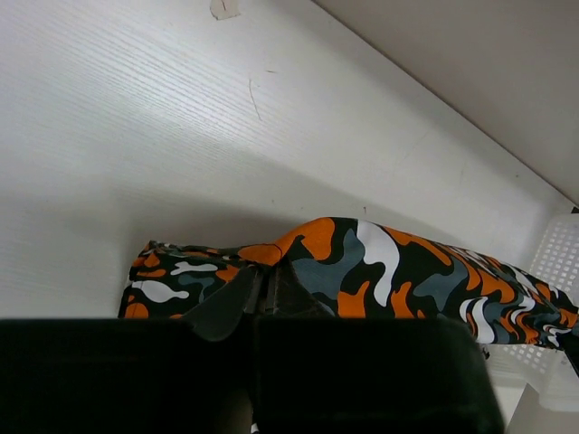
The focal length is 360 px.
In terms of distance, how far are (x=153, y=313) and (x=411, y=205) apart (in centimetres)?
34.0

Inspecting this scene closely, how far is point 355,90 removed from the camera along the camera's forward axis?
389 millimetres

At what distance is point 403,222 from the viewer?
46.7cm

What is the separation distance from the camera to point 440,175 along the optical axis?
0.477 metres

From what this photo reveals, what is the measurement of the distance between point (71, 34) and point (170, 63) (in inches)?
2.94

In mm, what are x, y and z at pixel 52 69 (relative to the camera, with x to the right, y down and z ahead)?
(-176, -116, 269)

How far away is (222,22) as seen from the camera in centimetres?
31.3

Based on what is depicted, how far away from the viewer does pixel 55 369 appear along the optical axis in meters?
0.032

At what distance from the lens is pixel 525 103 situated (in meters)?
0.371

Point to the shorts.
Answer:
(362, 271)

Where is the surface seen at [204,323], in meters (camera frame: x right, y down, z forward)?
(-0.017, 0.022, 0.076)

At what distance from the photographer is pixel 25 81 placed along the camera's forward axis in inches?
10.36

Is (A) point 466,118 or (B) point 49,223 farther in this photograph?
(A) point 466,118

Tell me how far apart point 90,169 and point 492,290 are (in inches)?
13.11

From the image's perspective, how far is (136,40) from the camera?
11.35 inches

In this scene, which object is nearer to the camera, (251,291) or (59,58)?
(251,291)

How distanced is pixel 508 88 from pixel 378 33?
0.466ft

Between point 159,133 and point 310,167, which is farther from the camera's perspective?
point 310,167
